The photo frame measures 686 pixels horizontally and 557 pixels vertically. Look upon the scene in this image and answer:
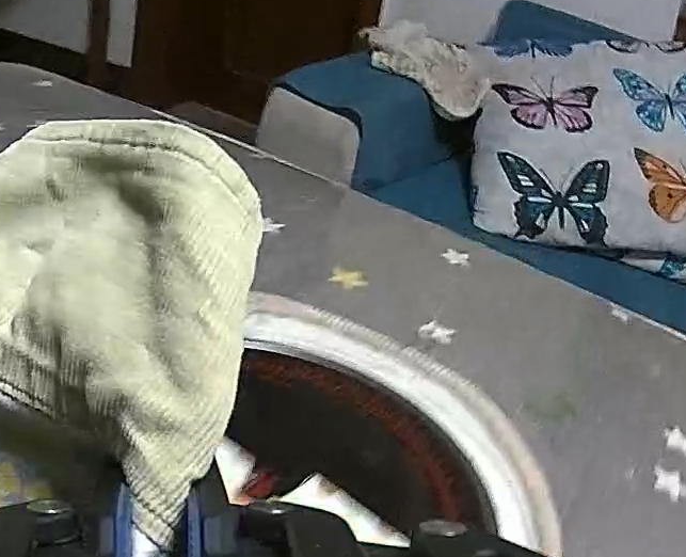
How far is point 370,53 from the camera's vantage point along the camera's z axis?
1592mm

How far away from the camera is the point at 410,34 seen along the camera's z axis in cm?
168.3

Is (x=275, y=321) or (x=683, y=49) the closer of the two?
(x=275, y=321)

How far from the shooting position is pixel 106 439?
0.132m

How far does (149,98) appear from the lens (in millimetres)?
2599

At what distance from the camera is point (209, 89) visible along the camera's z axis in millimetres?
2681

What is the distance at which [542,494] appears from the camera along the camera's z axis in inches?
15.60

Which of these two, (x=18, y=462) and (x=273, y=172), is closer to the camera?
(x=18, y=462)

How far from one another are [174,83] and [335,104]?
56.24 inches

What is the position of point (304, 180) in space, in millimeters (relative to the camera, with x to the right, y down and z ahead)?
(-32, -83, 674)

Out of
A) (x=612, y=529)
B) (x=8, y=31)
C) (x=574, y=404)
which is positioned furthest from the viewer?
(x=8, y=31)

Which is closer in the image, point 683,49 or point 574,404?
point 574,404

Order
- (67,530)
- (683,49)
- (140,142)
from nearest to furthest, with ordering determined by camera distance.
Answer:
1. (67,530)
2. (140,142)
3. (683,49)

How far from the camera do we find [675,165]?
1471mm

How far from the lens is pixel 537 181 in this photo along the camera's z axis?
4.876 ft

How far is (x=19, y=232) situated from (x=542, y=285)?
19.64 inches

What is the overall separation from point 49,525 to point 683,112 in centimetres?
164.2

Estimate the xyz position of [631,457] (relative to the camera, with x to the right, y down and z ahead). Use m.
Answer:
(0.173, 0.102, 0.439)

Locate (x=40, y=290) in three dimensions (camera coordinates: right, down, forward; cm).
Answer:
(-5.8, 0.2, 14.6)

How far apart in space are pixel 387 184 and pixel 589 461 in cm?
111.7

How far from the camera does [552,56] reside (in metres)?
1.639

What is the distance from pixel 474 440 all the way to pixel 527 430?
39 millimetres

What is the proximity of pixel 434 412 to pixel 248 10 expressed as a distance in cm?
227.9
